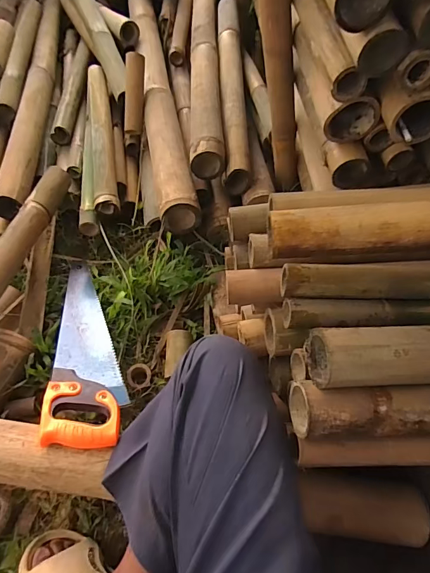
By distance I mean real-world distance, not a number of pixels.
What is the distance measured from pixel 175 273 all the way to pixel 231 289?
0.312 meters

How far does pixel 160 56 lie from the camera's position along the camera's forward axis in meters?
1.138

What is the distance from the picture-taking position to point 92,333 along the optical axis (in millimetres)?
745

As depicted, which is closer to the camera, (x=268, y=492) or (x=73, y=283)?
(x=268, y=492)

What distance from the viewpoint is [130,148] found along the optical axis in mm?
1065

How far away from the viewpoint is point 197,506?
0.440 meters

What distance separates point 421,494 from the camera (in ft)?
1.960

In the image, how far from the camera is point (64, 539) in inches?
23.14

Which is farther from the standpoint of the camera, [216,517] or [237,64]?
[237,64]

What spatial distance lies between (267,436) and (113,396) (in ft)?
0.896

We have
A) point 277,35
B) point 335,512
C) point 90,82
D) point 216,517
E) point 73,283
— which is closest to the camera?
point 216,517

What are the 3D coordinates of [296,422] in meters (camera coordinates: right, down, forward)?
(0.103, 0.172, 0.480)

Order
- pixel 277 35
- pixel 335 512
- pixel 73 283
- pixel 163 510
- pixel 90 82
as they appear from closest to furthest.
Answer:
pixel 163 510
pixel 335 512
pixel 277 35
pixel 73 283
pixel 90 82

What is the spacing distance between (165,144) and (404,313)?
2.182 feet

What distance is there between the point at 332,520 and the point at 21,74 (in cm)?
129.8

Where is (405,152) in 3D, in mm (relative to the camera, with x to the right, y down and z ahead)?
(307, -215, 632)

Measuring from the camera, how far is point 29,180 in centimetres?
94.6

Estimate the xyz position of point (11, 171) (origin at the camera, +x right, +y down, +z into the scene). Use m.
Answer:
(-0.483, -0.270, 0.915)

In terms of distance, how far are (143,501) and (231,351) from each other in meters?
0.225

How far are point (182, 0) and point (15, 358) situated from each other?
1.367m

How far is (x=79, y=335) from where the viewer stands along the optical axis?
0.737 metres

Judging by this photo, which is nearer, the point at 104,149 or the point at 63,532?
the point at 63,532

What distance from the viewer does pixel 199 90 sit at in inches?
39.55
